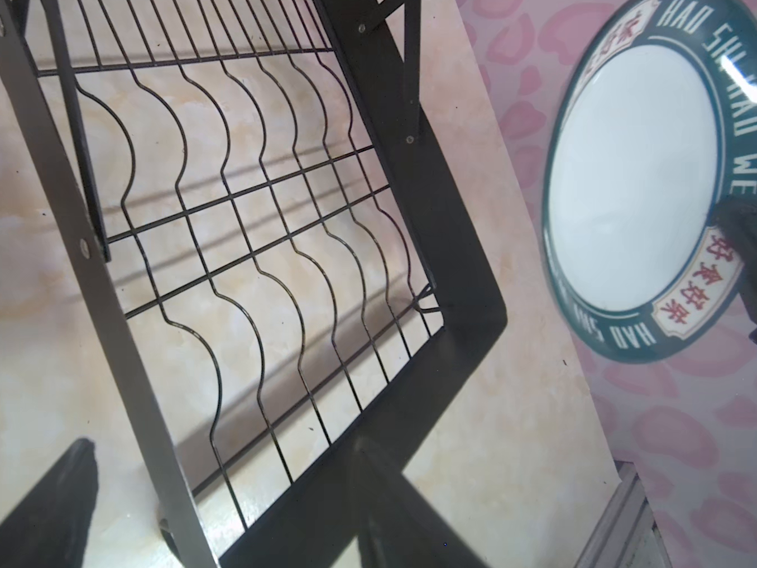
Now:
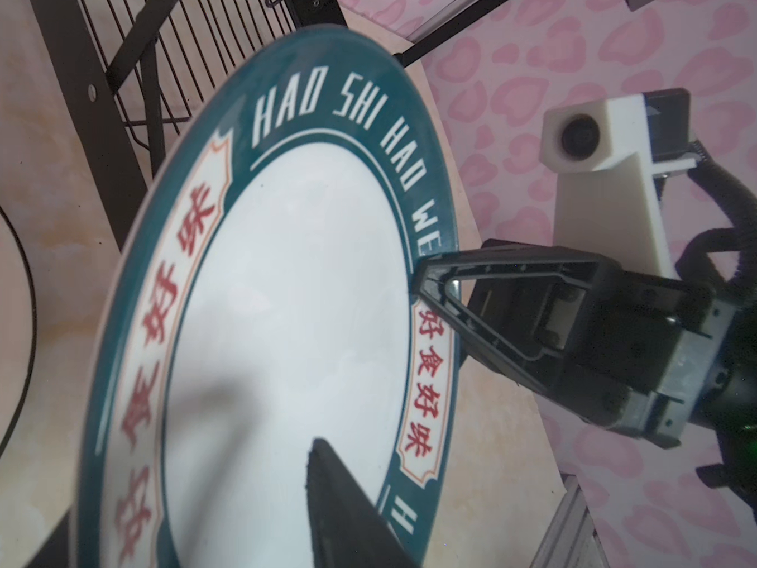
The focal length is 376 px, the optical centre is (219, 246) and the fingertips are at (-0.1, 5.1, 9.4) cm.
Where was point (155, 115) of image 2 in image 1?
[64, 61]
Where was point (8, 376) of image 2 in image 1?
out of view
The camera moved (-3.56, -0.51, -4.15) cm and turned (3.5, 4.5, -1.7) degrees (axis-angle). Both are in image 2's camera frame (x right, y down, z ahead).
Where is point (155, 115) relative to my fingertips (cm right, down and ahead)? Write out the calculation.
In image 1: (64, 61)
Lens distortion: small
With the camera's turn undone = (64, 61) rotated by (-3.5, -4.5, 1.7) degrees = (39, 78)
Disparity in x = 39 - 155 = -116 px
Pixels from centre = 39 - 219 = -180 px
Depth = (focal length * move right - pixels from centre * move ahead) / disparity = (376 * (-3.56) - (-180) * (-4.15)) / (-116) = (-1338.56 - 747) / (-116) = -2085.56 / (-116) = 18.0 cm
Right of the camera ~ -3.1 cm
Down from the camera ~ -5.9 cm
From the fingertips = (right, down, depth) - fingertips = (-3.1, -5.9, 18.0) - (-0.1, 5.1, 9.4) = (-3.0, -11.0, 8.6) cm
Between the fingers? no
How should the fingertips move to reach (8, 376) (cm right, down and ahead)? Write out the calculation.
In image 1: out of view, so can't triangulate
Estimated depth ~ 18.0 cm
Right of the camera ~ -10.1 cm
Down from the camera ~ 5.8 cm
From the fingertips = (right, down, depth) - fingertips = (-10.1, 5.8, 18.0) - (-0.1, 5.1, 9.4) = (-10.0, 0.7, 8.6) cm
Between the fingers? no
